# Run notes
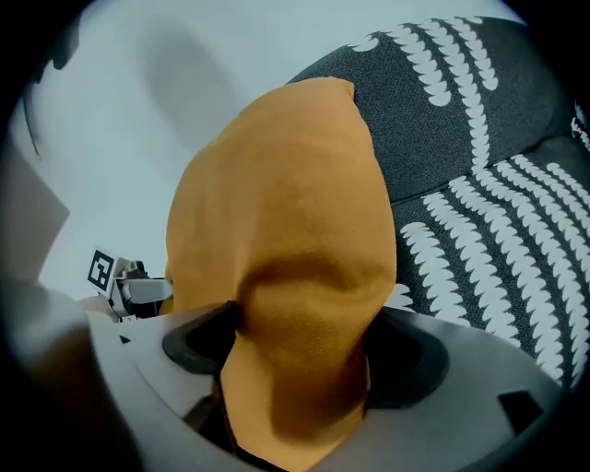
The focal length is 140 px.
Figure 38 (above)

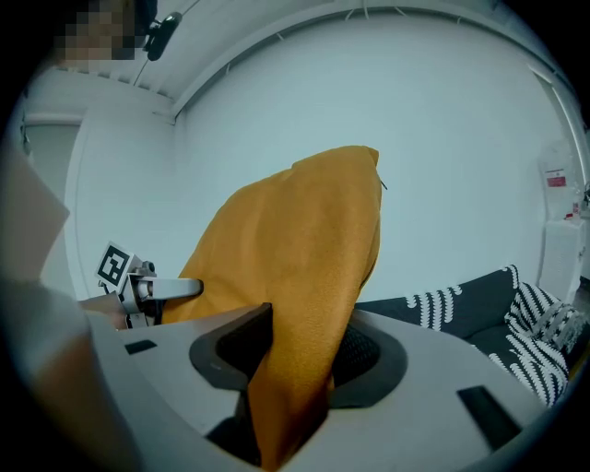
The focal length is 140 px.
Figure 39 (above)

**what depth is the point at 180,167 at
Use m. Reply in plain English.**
About 1.139 meters from the camera.

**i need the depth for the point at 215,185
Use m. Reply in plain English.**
That's 0.944 meters.

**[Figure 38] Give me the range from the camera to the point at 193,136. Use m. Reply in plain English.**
I'd estimate 0.282 meters.

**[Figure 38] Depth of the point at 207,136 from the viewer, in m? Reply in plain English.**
That's 0.284 meters.

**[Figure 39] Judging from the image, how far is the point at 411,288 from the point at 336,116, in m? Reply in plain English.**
Around 0.994 meters.

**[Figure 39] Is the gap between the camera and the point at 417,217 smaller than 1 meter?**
Yes.

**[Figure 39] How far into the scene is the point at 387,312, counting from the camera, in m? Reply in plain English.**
The camera is 0.567 meters from the point at 387,312.

